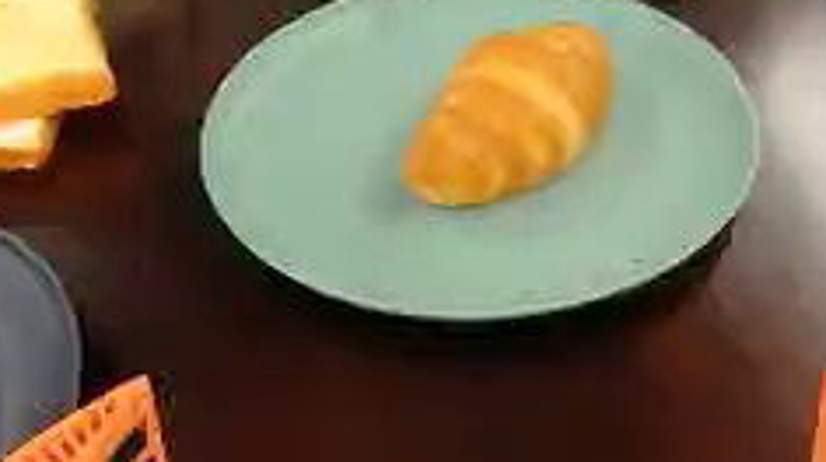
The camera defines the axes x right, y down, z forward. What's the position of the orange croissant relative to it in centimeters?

(1.4, -5.7, 35.6)

